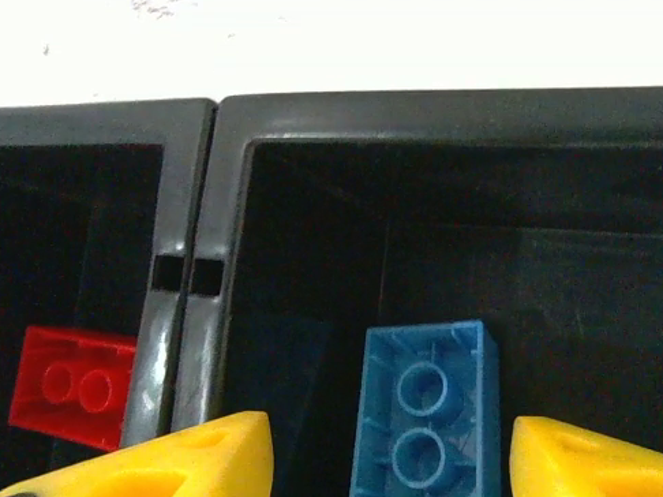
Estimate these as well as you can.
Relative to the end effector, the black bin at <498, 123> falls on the right.
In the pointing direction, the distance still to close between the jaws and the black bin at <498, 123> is 0.015m.
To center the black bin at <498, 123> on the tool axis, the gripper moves 0.017m to the right and 0.052m up.
